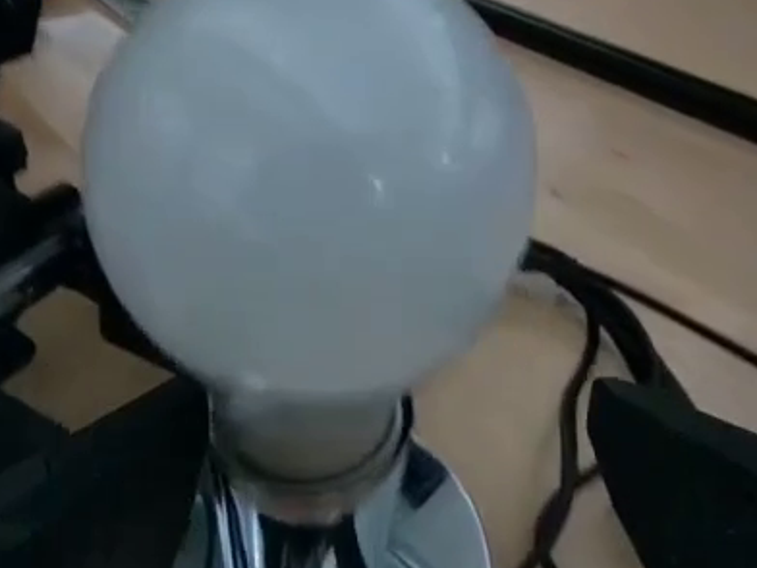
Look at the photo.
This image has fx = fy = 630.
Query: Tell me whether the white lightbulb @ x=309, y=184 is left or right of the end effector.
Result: left
